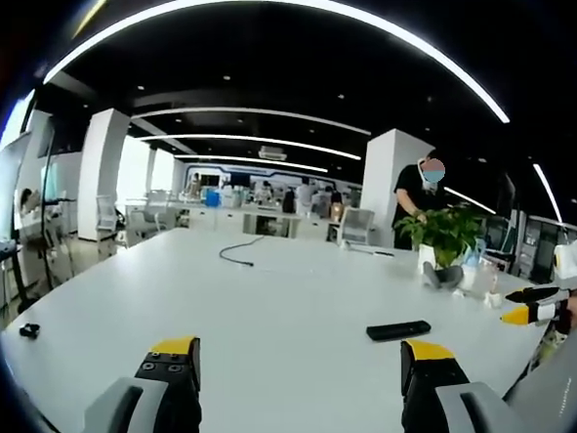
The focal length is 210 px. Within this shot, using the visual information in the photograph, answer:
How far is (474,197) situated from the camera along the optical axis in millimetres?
3397

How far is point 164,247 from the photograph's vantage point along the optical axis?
2.303 ft

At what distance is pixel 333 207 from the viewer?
3.171m

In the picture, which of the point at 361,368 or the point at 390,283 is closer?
the point at 361,368

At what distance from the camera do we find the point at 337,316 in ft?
1.265

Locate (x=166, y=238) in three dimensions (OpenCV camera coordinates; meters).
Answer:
(-0.578, 0.086, 0.852)

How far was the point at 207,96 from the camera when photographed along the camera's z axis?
2.671m

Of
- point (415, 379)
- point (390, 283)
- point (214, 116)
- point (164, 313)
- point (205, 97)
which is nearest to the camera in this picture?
point (415, 379)

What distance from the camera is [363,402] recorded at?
0.529ft

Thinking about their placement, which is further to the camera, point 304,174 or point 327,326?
point 304,174

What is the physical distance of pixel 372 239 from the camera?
2.810 meters

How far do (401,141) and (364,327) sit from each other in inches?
133.63

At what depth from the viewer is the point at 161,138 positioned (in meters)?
4.022

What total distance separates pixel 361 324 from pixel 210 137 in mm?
5095

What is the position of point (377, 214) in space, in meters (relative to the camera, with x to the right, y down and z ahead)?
(1.411, -0.051, 3.091)

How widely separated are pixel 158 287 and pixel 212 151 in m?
5.354

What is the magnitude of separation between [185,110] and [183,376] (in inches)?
157.04

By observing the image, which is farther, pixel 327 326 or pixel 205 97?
pixel 205 97

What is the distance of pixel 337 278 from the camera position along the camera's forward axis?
617 millimetres

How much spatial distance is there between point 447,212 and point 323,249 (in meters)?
0.623

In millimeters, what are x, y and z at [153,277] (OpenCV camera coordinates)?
(-353, 144, 437)

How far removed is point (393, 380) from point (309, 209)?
10.893 ft

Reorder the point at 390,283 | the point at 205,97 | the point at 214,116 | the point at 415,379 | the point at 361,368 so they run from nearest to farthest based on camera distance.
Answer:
the point at 415,379, the point at 361,368, the point at 390,283, the point at 205,97, the point at 214,116
